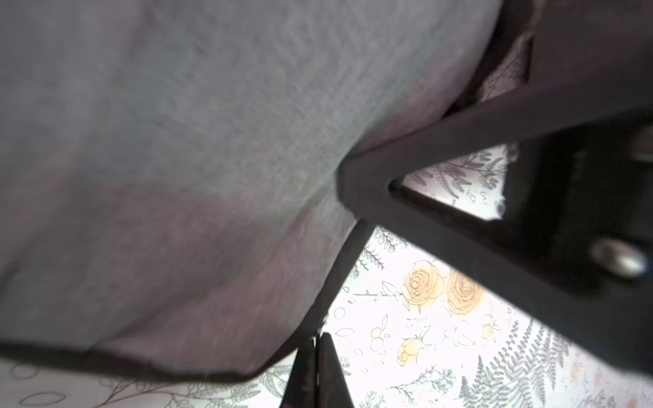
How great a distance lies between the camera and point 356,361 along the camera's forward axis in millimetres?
121

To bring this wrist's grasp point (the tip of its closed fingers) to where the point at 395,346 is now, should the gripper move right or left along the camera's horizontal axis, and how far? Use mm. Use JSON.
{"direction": "right", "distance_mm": 41}

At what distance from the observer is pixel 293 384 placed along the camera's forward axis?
0.216ft

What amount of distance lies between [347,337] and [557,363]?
0.737 ft

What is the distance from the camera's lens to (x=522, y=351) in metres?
0.180

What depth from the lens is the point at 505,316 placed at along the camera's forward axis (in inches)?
6.60

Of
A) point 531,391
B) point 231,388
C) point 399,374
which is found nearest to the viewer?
point 231,388

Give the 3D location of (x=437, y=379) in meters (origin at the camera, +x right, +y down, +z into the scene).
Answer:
(0.073, 0.104, 0.145)

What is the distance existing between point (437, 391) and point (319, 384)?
0.404 ft

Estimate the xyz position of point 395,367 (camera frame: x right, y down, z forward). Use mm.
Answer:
(42, 87, 131)

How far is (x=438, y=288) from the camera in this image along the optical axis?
0.139m

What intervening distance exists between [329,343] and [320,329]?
0.094 ft

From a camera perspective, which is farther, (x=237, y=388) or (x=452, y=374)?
(x=452, y=374)

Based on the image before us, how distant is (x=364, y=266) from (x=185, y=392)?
0.300 feet

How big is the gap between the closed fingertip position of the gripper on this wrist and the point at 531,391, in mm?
218

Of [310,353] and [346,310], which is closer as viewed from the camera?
[310,353]

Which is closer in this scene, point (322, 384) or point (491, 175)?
point (322, 384)

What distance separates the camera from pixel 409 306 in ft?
0.431

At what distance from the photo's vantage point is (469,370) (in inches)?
6.15

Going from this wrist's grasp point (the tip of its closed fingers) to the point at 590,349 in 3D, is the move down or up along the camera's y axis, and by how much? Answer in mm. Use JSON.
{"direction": "up", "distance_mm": 23}

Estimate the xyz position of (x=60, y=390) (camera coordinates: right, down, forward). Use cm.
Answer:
(-8.9, 5.9, 7.7)

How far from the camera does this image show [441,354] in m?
0.144

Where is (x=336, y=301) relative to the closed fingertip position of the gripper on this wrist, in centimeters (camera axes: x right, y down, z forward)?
(0.7, -0.6, 1.9)

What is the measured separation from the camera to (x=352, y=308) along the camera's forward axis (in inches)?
4.61

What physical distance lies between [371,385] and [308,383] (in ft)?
0.262

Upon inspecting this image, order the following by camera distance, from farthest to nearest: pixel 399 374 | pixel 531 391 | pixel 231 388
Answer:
pixel 531 391
pixel 399 374
pixel 231 388

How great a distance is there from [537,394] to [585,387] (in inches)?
3.55
